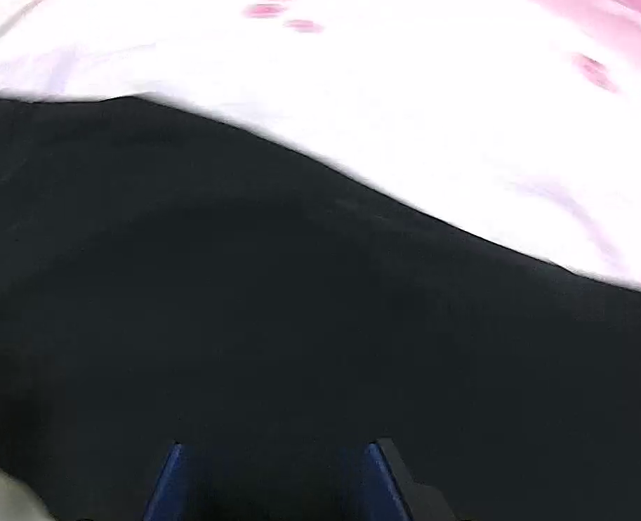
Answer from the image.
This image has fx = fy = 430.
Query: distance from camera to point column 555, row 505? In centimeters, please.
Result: 18.3 cm
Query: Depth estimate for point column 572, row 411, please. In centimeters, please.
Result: 21.0 cm
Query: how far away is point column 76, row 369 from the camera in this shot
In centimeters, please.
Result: 20.1 cm
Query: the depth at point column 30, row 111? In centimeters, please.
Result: 32.0 cm
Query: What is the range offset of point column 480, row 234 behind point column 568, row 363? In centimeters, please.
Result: 5.9 cm
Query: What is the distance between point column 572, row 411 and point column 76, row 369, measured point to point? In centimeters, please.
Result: 28.1 cm
